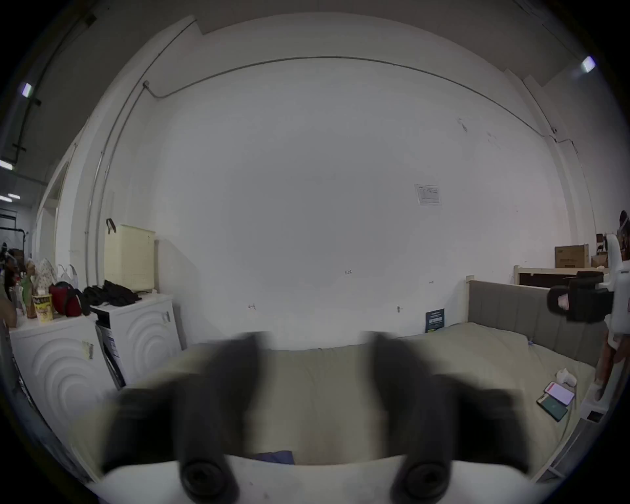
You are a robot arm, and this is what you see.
1. How far away from the viewer does pixel 297,217 sit?
1.19 m
2. How far away from the viewer does pixel 249,243 sit?
1.18 m
3. How far away from the viewer does pixel 440,126 sit?
1.22 m
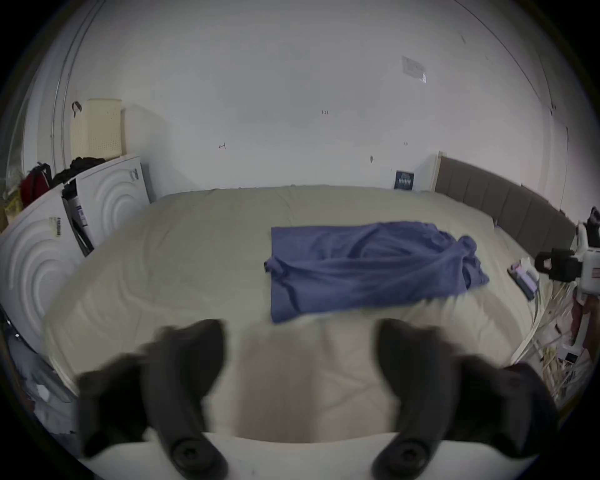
4. How far away from the viewer does pixel 297,326 sit?
0.27 m
5. How far away from the viewer does pixel 182,199 sit?
0.83 m
6. How far away from the viewer does pixel 376,175 sit?
1.14 m
